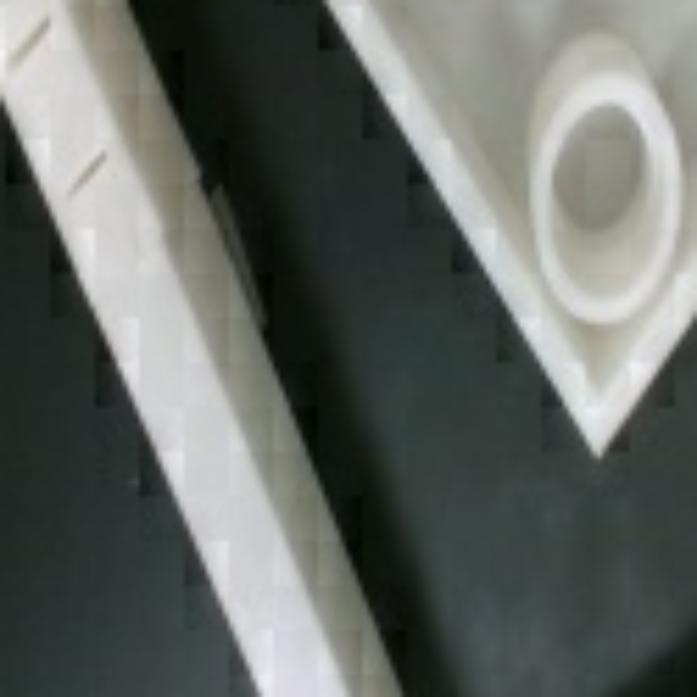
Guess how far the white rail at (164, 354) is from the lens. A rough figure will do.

I'd estimate 215 mm.

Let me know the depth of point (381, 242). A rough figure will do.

Roughly 229 mm.

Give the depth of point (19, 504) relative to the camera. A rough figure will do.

Roughly 263 mm.

